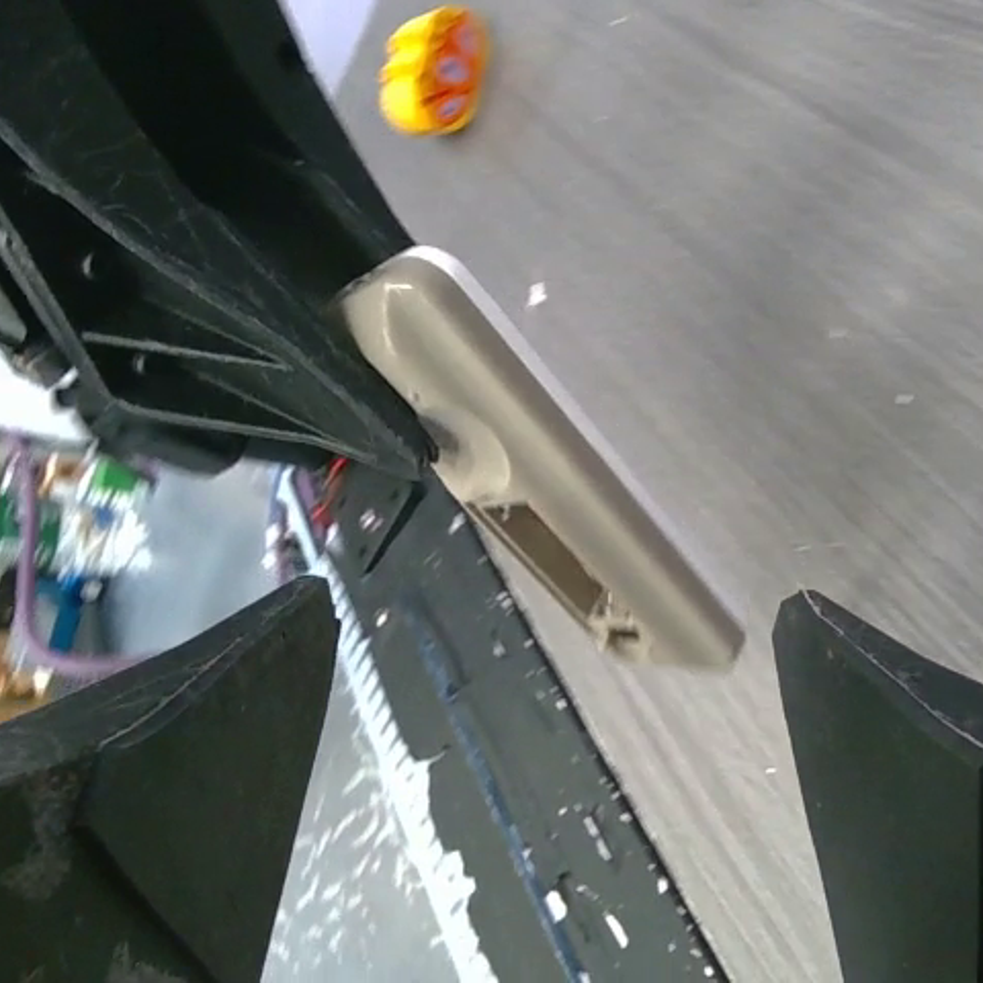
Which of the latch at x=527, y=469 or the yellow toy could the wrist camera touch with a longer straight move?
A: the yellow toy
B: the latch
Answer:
A: the yellow toy
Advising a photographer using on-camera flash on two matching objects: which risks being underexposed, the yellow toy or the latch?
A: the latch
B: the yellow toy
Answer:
B: the yellow toy
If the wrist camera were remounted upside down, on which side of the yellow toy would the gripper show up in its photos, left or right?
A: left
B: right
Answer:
A: left
